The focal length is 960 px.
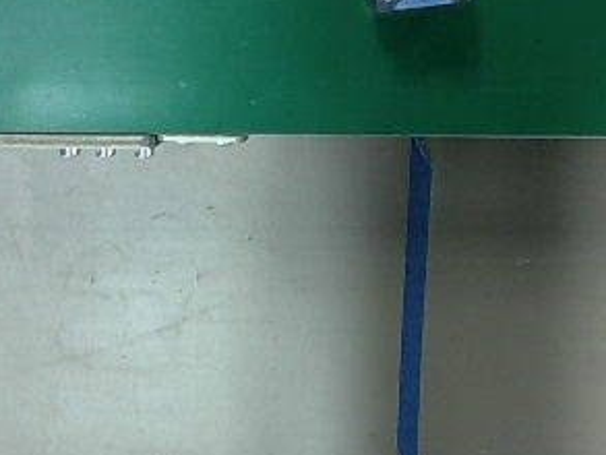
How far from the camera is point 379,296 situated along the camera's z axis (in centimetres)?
45.2

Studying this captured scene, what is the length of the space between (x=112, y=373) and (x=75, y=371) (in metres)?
0.02

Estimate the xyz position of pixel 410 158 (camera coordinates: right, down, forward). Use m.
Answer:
(0.049, -0.032, 0.437)

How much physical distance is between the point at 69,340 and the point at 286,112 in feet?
0.56

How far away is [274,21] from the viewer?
1.175 ft

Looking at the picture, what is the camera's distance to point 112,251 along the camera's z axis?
0.45m

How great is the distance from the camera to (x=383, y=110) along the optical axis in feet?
1.19

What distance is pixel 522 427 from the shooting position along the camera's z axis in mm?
465

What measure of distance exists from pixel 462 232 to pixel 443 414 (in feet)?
0.30

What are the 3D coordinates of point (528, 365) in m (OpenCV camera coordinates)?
(0.109, 0.066, 0.458)

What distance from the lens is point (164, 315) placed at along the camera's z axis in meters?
0.46

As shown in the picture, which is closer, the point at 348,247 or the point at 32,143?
the point at 32,143

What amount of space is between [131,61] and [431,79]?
0.370 feet

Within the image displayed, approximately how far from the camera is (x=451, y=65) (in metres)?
0.36

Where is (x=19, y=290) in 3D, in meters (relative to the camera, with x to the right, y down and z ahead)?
(-0.132, 0.029, 0.455)

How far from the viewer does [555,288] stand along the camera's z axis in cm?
44.9

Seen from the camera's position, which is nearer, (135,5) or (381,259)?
(135,5)

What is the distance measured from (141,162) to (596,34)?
207 mm

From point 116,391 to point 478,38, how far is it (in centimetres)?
24.1

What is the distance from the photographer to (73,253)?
45.1cm

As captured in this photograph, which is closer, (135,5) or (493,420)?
(135,5)
